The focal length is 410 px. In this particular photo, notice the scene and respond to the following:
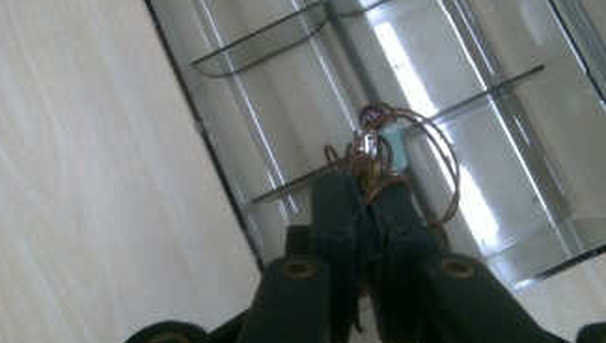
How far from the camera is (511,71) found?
16.9 centimetres

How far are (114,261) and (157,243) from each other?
22mm

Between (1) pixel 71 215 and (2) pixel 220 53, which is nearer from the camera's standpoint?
(2) pixel 220 53

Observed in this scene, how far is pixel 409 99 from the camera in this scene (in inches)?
6.82

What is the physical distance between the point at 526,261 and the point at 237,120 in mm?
137

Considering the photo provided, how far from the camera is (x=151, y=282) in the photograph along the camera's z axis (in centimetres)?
18.2

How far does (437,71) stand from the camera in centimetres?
17.3

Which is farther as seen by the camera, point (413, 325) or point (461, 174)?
point (461, 174)

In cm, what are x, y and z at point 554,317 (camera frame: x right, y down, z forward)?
(10.3, 6.0, 16.1)

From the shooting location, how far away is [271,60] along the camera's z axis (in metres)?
0.18

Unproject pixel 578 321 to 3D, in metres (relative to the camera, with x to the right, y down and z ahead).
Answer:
(0.113, 0.061, 0.160)

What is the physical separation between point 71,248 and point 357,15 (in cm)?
16.7

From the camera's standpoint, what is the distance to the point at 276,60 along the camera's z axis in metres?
0.18

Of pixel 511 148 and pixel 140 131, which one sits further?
pixel 140 131

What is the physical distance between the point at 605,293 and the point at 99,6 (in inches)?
10.09

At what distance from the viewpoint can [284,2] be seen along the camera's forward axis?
7.23 inches

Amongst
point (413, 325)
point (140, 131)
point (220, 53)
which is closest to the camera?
point (413, 325)

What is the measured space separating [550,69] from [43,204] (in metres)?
0.23

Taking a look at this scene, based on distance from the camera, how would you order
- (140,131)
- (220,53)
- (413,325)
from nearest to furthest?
1. (413,325)
2. (220,53)
3. (140,131)

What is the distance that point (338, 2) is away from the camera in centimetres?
16.4

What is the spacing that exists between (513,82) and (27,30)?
0.22m

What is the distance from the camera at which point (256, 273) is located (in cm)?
17.7

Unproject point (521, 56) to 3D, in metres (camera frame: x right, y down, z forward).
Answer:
(0.093, -0.049, 0.169)
